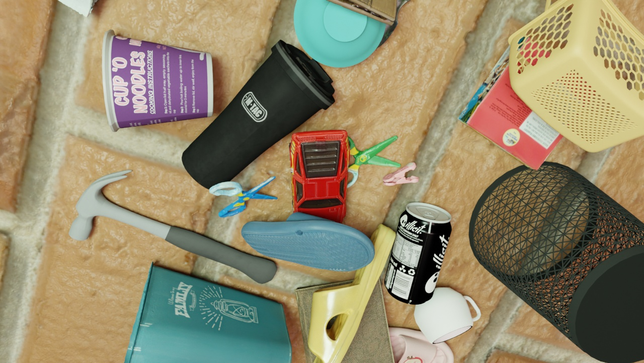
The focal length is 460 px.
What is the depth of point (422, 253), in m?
0.688
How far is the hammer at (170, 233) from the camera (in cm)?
70.5
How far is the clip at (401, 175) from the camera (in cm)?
71.1
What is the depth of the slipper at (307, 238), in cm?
66.9
